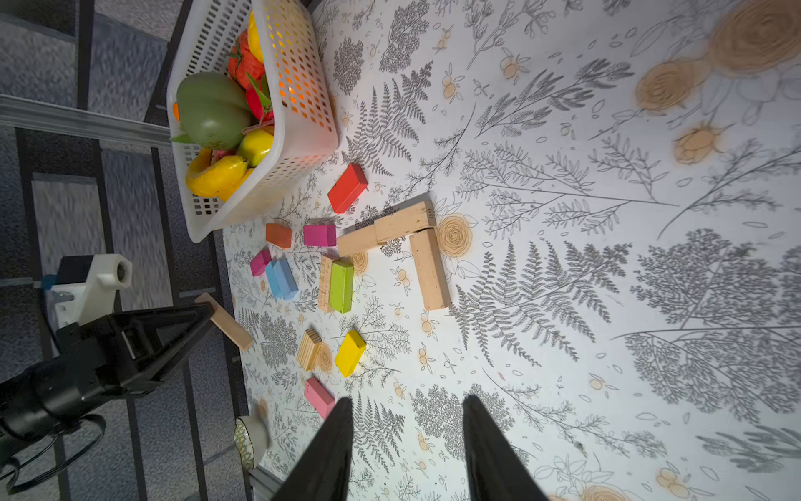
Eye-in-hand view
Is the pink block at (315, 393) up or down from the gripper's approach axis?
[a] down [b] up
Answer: a
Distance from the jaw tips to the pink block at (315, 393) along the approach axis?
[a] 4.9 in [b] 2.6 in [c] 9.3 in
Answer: c
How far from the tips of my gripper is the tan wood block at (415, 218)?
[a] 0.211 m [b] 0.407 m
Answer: a
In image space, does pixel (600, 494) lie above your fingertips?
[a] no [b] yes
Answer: a
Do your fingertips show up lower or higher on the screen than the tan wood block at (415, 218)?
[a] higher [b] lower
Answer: b
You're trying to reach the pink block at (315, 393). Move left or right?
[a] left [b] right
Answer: a
